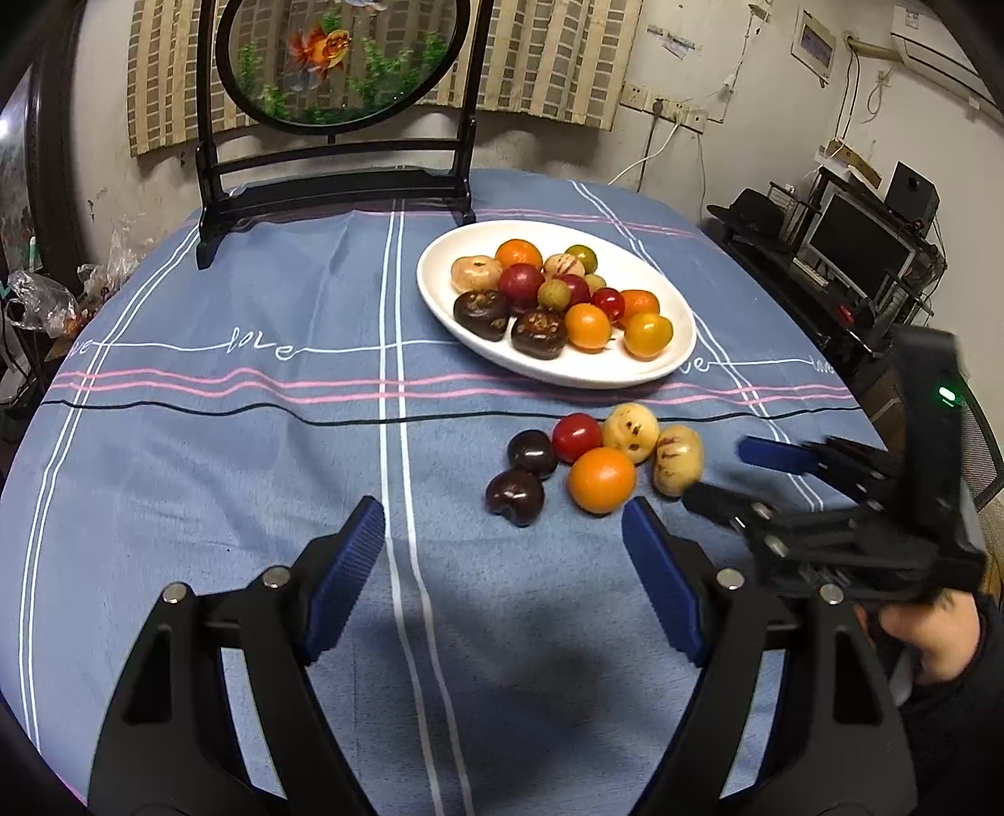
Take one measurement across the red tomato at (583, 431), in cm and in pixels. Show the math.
Real size ≈ 3.4 cm
Endpoints: (553, 450), (600, 421)
Size in the image = √((600 − 553)² + (450 − 421)²) = 55 px
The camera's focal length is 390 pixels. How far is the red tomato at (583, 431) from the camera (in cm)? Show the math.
Distance from the camera = focal length × real size ÷ size in the image = 390 × 3.4 ÷ 55 = 24.1 cm
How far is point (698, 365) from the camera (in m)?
0.329
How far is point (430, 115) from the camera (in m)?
0.842
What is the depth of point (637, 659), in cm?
15.5
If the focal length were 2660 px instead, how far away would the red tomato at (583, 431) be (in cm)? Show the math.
Distance from the camera = focal length × real size ÷ size in the image = 2660 × 3.4 ÷ 55 = 164.4 cm
